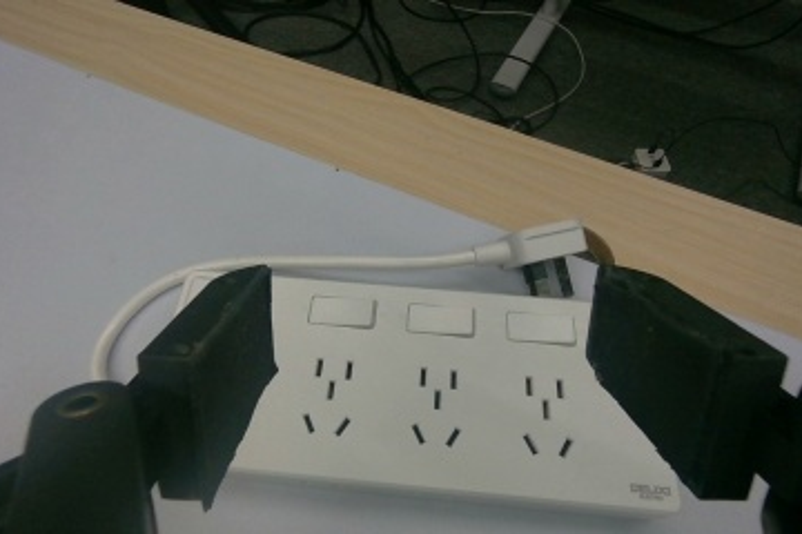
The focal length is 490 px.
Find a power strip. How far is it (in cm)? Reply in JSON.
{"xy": [435, 394], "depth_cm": 19.9}
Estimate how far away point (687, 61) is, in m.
1.357
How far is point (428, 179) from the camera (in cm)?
31.8
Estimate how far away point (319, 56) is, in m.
1.368
